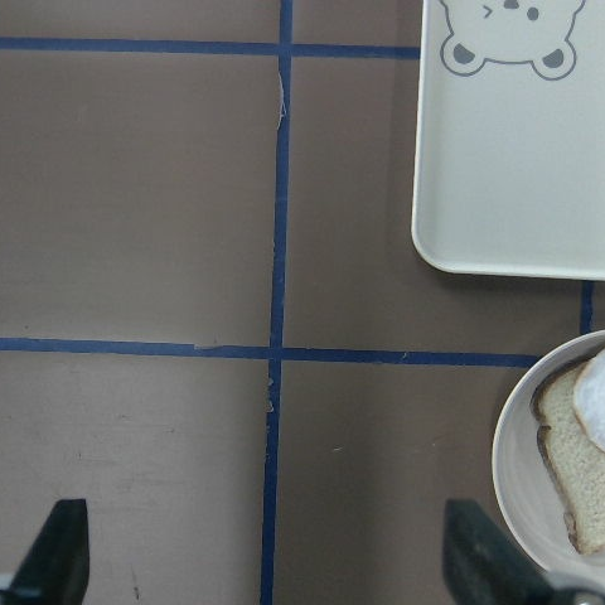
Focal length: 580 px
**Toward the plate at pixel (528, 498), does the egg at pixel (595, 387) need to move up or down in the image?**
down

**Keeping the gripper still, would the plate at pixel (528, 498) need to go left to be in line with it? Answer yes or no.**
Yes.

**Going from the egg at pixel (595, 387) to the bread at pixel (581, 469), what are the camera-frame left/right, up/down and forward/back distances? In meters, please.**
left: 0.006, down: 0.063, forward: 0.007

